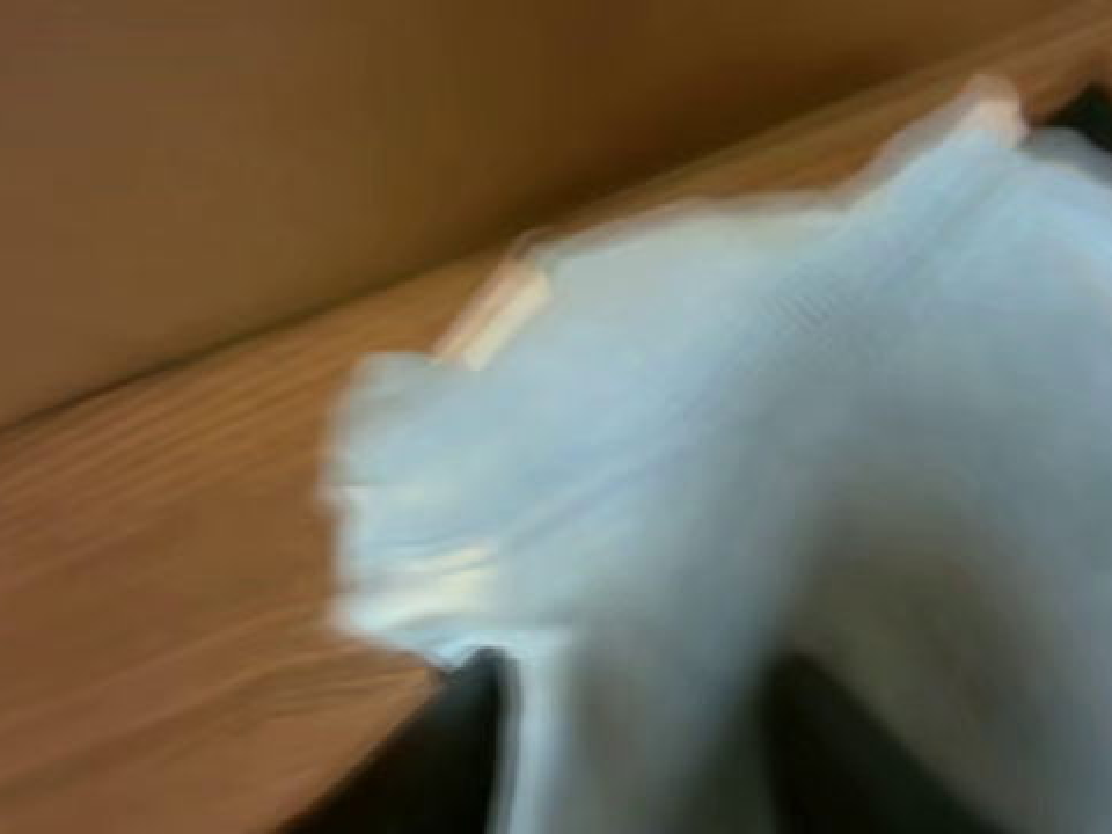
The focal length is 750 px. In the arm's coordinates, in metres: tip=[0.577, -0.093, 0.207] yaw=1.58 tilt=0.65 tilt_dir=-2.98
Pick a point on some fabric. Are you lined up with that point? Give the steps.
Fabric: pixel (1087, 464)
Going straight down, the gripper lands at: (702, 615)
Gap right in the picture ≈ 0.118 m
Gap up in the picture ≈ 0.048 m
Picture right, in the arm's axes = (cos(yaw), sin(yaw)) = (cos(1.58), sin(1.58)) = (-0.009, 1.000)
Picture up, in the arm's axes = (-sin(yaw), cos(yaw)) = (-1.000, -0.009)
Move = gap right · picture right + gap up · picture up = 0.118 · (-0.009, 1.000) + 0.048 · (-1.000, -0.009) = (-0.049, 0.118) m
Target = tip + move = (0.577, -0.093) + (-0.049, 0.118) = (0.528, 0.025) m
Length of the move = √((-0.049)² + 0.118²) = 0.128 m
Lined up (within 0.02 m)? 0.128 ≥ 0.02, so no
